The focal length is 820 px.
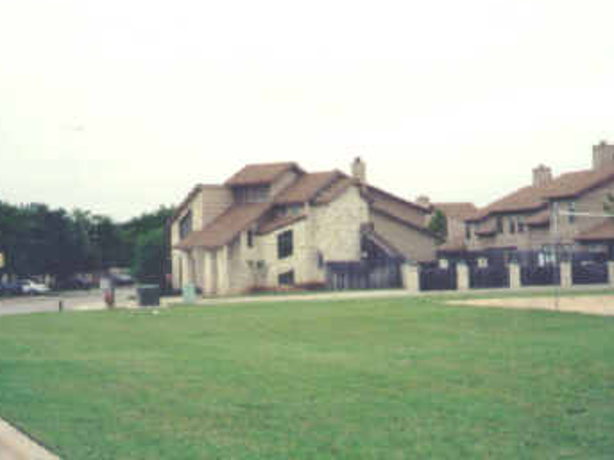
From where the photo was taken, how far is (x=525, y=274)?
49.7 meters

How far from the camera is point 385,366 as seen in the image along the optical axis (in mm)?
13773

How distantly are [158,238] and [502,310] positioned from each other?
48561 mm

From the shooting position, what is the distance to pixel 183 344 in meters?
19.2

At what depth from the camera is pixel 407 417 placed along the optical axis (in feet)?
30.2

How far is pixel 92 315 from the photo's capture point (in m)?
33.4

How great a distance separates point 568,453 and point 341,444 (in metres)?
2.07

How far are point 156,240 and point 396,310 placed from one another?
45190mm

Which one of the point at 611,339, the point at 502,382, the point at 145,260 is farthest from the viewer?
the point at 145,260

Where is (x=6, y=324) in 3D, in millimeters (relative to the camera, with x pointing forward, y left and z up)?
(29540, 11001, -3476)

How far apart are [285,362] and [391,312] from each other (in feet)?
45.5

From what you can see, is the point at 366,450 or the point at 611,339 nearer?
the point at 366,450

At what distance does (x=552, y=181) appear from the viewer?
66641 mm

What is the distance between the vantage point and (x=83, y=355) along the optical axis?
17557 millimetres

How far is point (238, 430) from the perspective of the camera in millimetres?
8861

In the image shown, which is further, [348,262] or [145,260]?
[145,260]

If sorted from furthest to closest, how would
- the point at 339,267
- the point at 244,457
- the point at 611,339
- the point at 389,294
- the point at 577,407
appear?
1. the point at 339,267
2. the point at 389,294
3. the point at 611,339
4. the point at 577,407
5. the point at 244,457

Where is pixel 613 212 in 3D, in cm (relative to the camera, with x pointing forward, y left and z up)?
(5362, -1959, 115)

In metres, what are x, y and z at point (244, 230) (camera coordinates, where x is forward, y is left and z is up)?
(55.61, 4.27, -0.01)

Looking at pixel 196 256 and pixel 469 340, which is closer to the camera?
pixel 469 340

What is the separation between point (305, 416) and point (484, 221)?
63.0m

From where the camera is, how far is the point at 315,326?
75.9 feet

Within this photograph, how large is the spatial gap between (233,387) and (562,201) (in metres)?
52.0
